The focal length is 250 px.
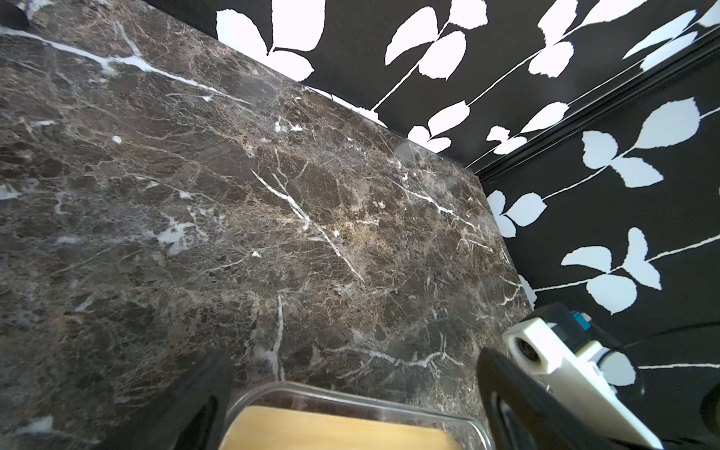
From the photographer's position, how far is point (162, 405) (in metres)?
0.065

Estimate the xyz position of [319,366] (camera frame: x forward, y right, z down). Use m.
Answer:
(0.227, -0.031, 0.125)

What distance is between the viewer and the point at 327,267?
0.275 m

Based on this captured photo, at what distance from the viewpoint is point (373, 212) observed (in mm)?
365

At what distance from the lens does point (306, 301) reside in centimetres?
24.3

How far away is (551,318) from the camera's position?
7.75 inches

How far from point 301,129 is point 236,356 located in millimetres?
257

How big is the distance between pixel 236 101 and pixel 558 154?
0.767m

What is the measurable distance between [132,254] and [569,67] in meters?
0.721

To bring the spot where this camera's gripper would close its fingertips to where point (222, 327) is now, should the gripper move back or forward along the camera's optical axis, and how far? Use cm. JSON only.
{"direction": "forward", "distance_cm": 9.7}

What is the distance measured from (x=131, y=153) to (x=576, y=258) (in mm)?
835

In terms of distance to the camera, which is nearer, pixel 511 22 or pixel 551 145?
pixel 511 22

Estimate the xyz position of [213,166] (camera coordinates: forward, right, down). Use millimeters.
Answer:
(239, -133, -46)

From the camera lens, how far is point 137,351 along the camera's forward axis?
159mm

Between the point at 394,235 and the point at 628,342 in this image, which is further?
the point at 628,342

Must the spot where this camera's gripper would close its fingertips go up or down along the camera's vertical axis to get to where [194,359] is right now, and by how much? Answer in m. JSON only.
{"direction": "down", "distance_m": 0.041}

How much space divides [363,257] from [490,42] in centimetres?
39.5

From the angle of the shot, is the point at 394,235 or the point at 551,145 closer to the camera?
the point at 394,235

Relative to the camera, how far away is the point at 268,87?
1.083ft

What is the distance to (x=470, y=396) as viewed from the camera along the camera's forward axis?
1.105ft

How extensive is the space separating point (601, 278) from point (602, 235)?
92mm

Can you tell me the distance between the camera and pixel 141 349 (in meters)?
0.160

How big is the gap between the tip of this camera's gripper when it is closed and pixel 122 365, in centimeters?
15.4

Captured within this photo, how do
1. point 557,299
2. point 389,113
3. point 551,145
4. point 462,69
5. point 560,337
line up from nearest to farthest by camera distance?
point 560,337 < point 462,69 < point 389,113 < point 557,299 < point 551,145

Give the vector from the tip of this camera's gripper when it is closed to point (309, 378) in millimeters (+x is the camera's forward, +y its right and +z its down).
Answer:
(122, -38, 79)

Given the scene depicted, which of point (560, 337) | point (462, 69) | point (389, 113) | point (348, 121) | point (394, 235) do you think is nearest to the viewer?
point (560, 337)

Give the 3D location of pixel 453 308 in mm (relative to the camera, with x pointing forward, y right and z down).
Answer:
(396, 157, 133)
